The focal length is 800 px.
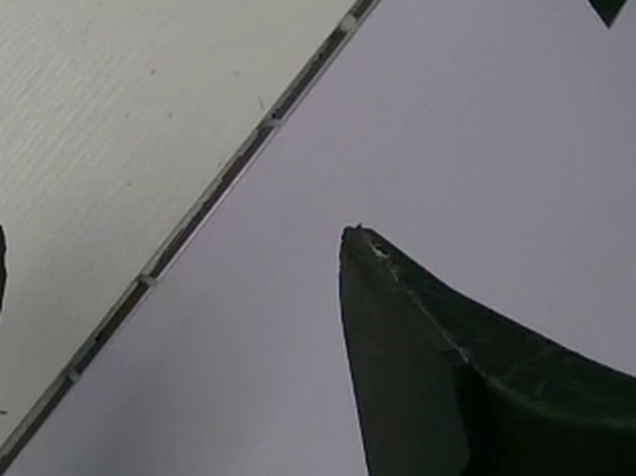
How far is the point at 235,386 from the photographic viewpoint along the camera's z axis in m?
0.39

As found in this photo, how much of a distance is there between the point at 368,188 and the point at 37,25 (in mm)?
183

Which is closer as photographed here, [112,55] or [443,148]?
[112,55]

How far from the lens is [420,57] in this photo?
42.0cm

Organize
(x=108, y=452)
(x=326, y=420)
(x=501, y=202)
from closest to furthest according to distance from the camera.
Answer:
(x=108, y=452) → (x=326, y=420) → (x=501, y=202)

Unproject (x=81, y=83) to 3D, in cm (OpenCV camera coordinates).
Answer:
(-10.2, -6.7, 33.1)

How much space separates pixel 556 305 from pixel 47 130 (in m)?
0.31

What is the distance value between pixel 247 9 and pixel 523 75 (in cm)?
17.3

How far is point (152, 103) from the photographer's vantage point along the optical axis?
1.144 ft

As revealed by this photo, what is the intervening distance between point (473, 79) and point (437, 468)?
0.37 meters

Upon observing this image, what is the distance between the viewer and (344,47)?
15.55 inches

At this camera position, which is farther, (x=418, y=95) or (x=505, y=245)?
(x=505, y=245)

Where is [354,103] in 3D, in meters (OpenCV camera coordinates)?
(0.018, -0.068, 0.401)

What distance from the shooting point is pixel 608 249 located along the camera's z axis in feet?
1.66

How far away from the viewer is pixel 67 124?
1.083ft

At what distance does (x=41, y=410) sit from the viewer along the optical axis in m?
0.34

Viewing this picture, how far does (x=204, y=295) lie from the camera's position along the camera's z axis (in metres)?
0.37

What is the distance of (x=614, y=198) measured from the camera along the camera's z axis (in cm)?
50.6

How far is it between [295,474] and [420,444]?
32.2 centimetres

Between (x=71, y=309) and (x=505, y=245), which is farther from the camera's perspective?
(x=505, y=245)

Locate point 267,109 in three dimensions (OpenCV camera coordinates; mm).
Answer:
(-24, -62, 379)

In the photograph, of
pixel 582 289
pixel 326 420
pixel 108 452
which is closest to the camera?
pixel 108 452

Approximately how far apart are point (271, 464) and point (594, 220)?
0.24 meters
